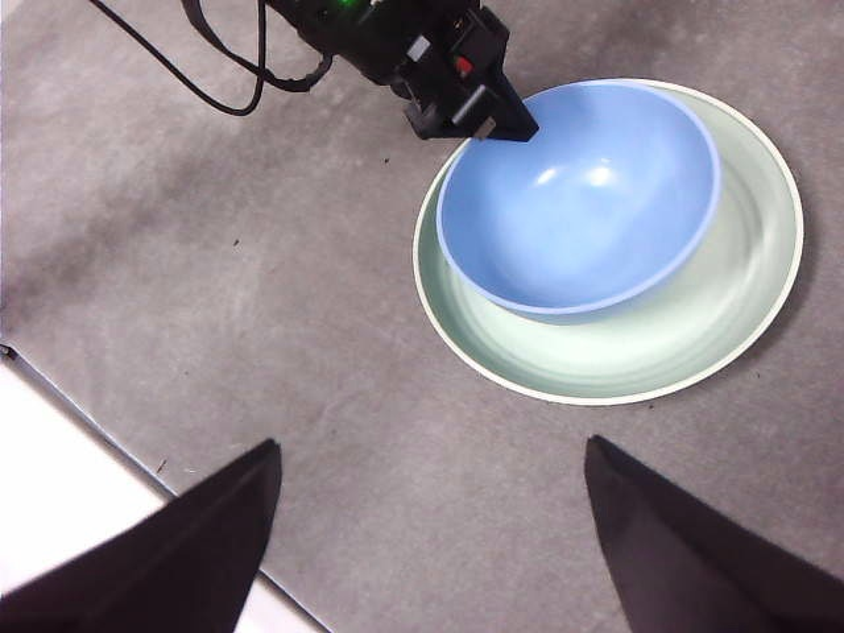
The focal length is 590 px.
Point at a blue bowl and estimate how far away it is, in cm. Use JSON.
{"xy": [563, 223], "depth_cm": 35.4}
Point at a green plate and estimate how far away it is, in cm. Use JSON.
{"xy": [693, 326], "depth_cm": 30.7}
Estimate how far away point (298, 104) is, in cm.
46.6
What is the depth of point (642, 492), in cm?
9.6
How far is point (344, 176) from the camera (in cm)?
42.1
